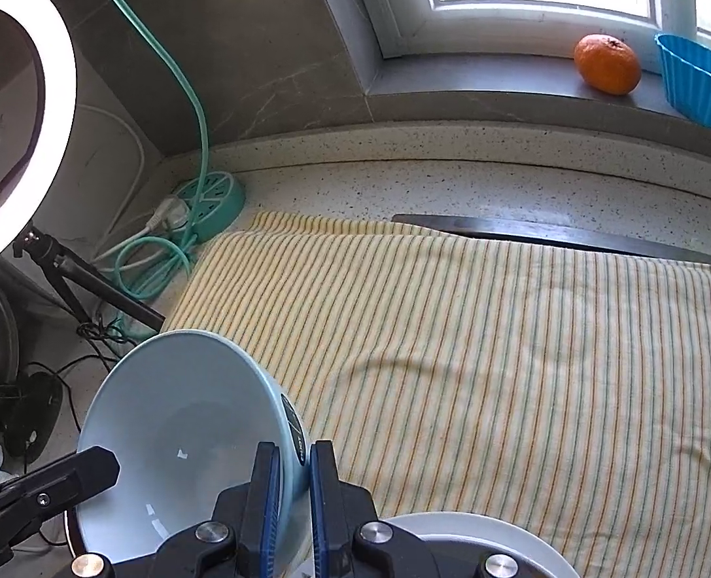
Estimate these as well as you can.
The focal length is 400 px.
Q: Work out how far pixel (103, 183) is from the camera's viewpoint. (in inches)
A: 19.1 inches
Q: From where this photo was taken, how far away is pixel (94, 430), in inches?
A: 5.5 inches
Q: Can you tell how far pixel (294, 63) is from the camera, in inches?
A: 16.0 inches
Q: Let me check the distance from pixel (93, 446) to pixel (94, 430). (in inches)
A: 0.4 inches
